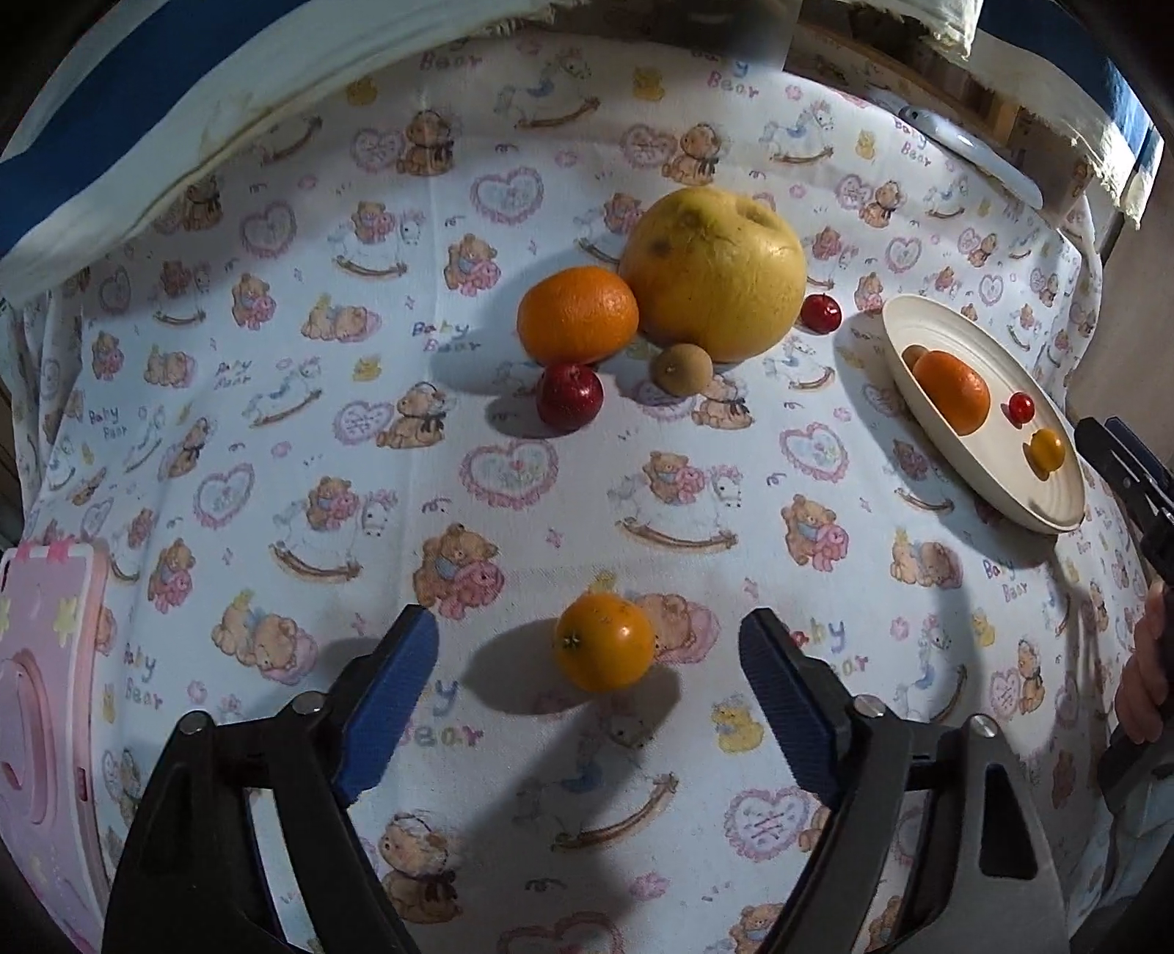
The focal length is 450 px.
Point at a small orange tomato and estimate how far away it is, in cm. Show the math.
Pixel: (602, 642)
Edge pixels: (568, 679), (640, 607)
Span in the image = √((640 − 568)² + (679 − 607)²) = 102 px
Physical span ≈ 2.7 cm
Distance from the camera = focal length × physical span ÷ span in the image = 450 × 2.7 ÷ 102 = 11.9 cm
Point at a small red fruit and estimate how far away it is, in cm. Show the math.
Pixel: (569, 398)
Edge pixels: (570, 363), (570, 431)
Span in the image = 431 − 363 = 68 px
Physical span ≈ 2.6 cm
Distance from the camera = focal length × physical span ÷ span in the image = 450 × 2.6 ÷ 68 = 17.2 cm
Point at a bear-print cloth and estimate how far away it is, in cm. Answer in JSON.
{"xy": [513, 514], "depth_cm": 15.6}
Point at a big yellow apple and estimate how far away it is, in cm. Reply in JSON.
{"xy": [714, 275], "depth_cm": 15.9}
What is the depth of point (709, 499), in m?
0.164
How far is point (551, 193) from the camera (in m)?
0.191
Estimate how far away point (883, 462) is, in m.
0.181
